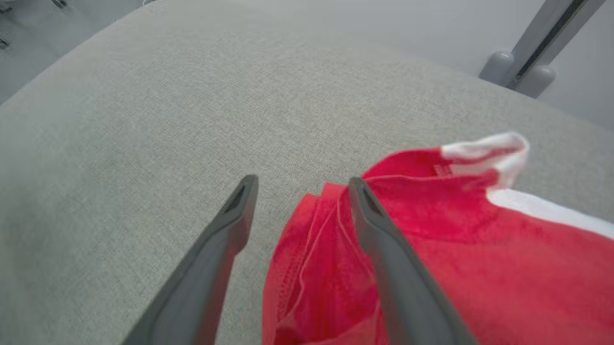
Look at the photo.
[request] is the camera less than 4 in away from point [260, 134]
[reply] Nope.
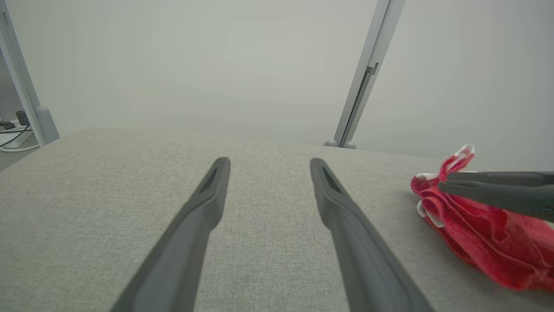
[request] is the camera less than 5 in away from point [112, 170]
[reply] Nope.
